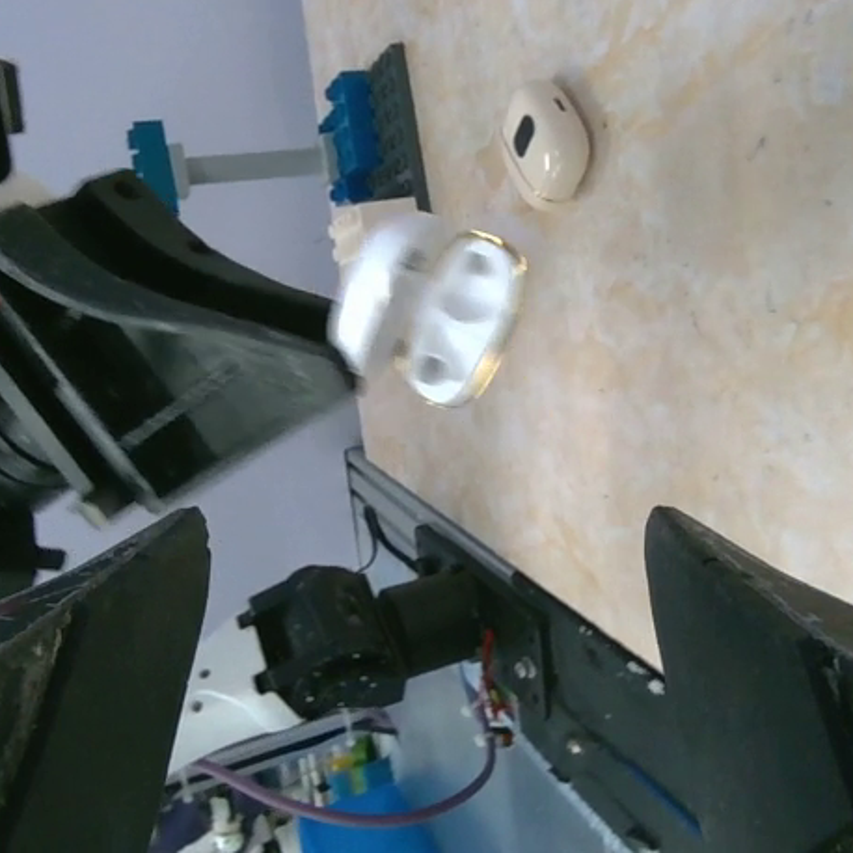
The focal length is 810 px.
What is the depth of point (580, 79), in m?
0.35
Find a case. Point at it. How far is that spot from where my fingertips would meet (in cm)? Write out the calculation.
Where the fingertips would meet: at (427, 523), depth ≈ 14.9 cm
Case: at (466, 323), depth ≈ 21.0 cm
Forward = object depth − fingertip depth = 21.0 − 14.9 = 6.1 cm
Right of the fingertips ≈ 0.8 cm
Down from the fingertips ≈ -4.3 cm
Distance = √(forward² + right² + down²) = √(6.1² + 0.8² + (-4.3)²) = 7.5 cm
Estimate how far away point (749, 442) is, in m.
0.30
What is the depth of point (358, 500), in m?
0.82
